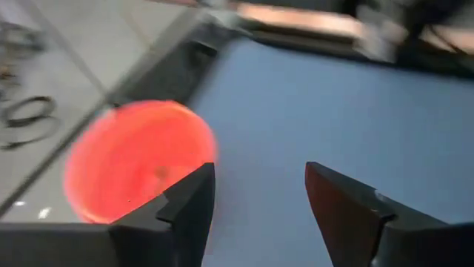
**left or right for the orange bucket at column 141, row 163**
left

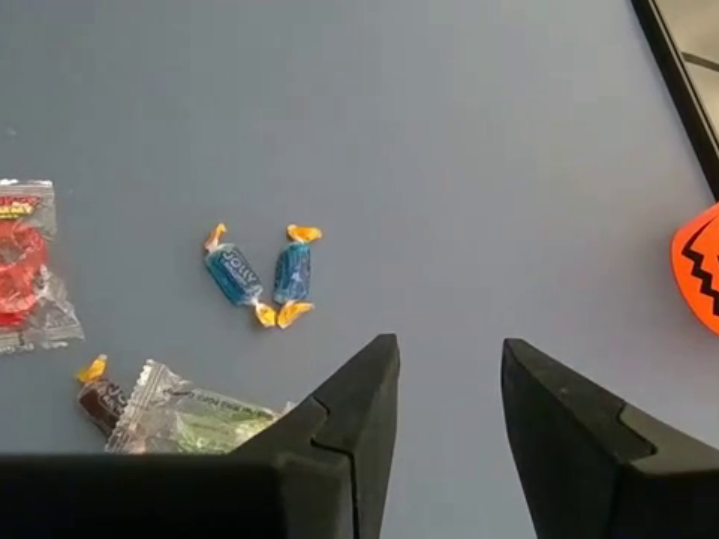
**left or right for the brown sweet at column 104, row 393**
left

